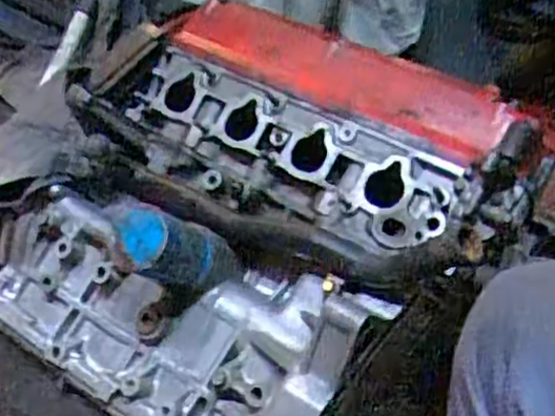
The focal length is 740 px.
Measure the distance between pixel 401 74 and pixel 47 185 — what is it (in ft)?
1.313

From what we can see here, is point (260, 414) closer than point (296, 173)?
Yes

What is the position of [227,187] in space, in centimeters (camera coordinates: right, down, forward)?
(-5.4, -2.2, 80.4)

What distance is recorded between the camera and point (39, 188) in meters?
0.813

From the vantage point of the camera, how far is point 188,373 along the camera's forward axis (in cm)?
73.2

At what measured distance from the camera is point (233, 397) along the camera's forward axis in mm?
692

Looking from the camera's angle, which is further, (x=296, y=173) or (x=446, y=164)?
(x=296, y=173)

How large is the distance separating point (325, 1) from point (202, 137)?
527 millimetres

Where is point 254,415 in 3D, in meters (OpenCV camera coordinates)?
(-0.021, 0.190, 0.670)

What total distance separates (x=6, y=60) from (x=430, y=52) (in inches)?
26.76

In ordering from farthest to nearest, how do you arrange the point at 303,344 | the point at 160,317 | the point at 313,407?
the point at 160,317
the point at 303,344
the point at 313,407

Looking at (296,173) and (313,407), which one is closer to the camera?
(313,407)

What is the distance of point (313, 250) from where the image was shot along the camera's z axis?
2.328 ft

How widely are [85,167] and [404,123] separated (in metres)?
0.349

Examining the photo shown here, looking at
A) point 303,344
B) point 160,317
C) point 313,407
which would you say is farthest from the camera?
point 160,317

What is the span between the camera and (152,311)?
0.764 metres

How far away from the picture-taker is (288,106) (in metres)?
0.797

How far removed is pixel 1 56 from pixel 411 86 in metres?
0.692

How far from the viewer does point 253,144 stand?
815 mm

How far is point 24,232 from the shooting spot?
83.2 centimetres

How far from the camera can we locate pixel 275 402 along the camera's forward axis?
65.8 cm

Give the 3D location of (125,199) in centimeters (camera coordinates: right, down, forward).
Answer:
(-16.8, -1.0, 82.5)

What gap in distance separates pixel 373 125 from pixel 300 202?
112 millimetres
